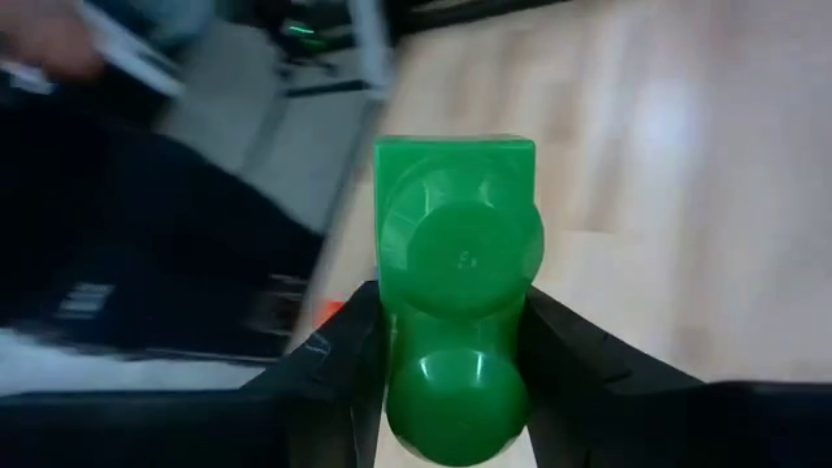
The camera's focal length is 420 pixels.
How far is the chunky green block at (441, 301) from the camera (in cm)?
7.7
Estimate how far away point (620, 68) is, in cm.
42.3
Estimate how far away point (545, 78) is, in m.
0.462
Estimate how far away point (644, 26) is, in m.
0.429
